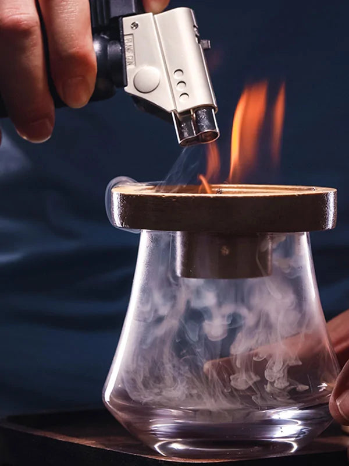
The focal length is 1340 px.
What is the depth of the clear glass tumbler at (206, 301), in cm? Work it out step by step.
Opposite edges: (221, 183), (221, 459)
Real size ≈ 11.3 cm
Size in pixels = 459 - 183 = 276 px
Depth = focal length × real size / size in pixels = 1340 × 11.3 / 276 = 54.9 cm
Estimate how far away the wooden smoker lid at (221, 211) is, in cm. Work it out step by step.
Opposite edges: (109, 207), (337, 210)
Real size ≈ 9.1 cm
Size in pixels = √((337 - 109)² + (210 - 207)²) = 228 px
Depth = focal length × real size / size in pixels = 1340 × 9.1 / 228 = 53.5 cm
